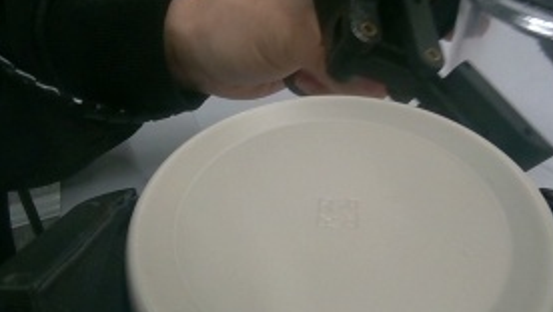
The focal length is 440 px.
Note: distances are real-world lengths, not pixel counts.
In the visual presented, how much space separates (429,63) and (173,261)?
96 mm

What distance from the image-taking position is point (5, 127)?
251 millimetres

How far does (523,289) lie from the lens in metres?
0.065

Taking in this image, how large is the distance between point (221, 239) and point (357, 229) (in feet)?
0.079

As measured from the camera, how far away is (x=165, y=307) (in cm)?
6.6

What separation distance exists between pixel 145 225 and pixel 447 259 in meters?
0.053

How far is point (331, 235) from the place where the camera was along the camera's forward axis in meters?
0.076

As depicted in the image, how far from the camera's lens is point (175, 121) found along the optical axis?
371 mm

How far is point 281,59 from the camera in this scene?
196 millimetres

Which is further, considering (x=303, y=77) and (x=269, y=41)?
(x=303, y=77)

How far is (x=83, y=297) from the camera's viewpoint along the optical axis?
6.8 centimetres

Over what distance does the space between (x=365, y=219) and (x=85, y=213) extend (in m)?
0.051

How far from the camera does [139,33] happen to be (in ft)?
0.747

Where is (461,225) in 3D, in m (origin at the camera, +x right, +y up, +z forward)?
(0.033, -0.012, 0.076)

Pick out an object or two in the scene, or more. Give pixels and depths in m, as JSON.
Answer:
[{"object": "lid", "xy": [347, 257], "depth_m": 0.072}]

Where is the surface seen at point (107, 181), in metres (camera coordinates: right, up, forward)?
(-0.121, -0.018, 0.316)

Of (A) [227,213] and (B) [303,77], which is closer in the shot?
(A) [227,213]

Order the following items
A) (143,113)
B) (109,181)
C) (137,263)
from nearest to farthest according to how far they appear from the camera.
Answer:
(137,263) < (143,113) < (109,181)
